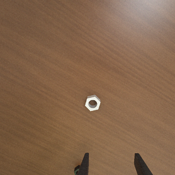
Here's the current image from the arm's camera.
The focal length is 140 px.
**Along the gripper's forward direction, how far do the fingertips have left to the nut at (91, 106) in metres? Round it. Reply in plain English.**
Moving straight along its axis, the tool tip reaches the level of the nut at (91, 106) after 0.08 m.

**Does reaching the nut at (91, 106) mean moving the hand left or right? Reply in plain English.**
Relative to the end effector, the nut at (91, 106) falls on the left.

